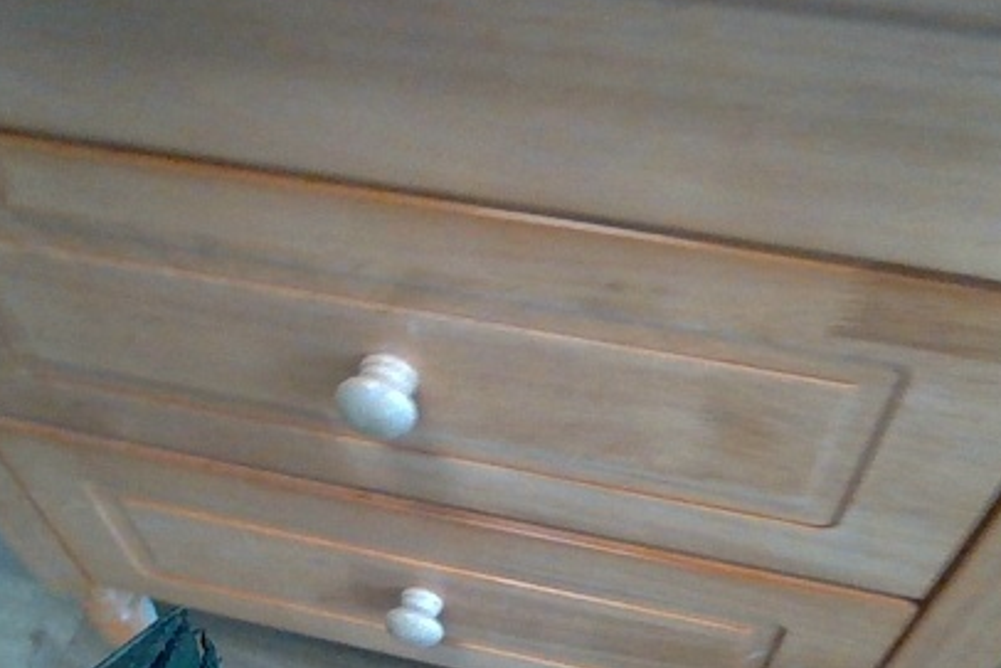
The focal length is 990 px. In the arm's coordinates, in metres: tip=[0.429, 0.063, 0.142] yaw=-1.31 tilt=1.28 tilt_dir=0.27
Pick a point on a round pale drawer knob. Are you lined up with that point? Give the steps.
Round pale drawer knob: at (375, 403)
Spot straight below the gripper: below the picture
Error right in the picture ≈ -0.050 m
Error up in the picture ≈ 0.147 m
Picture right, in the arm's axes = (cos(yaw), sin(yaw)) = (cos(-1.31), sin(-1.31)) = (0.258, -0.966)
Picture up, in the arm's axes = (-sin(yaw), cos(yaw)) = (0.966, 0.258)
Move = error right × picture right + error up × picture up = -0.050 × (0.258, -0.966) + 0.147 × (0.966, 0.258) = (0.129, 0.086) m
Goal = tip + move = (0.429, 0.063) + (0.129, 0.086) = (0.558, 0.149) m
Length of the move = √(0.129² + 0.086²) = 0.155 m
Lined up (within 0.02 m)? 0.155 ≥ 0.02, so no
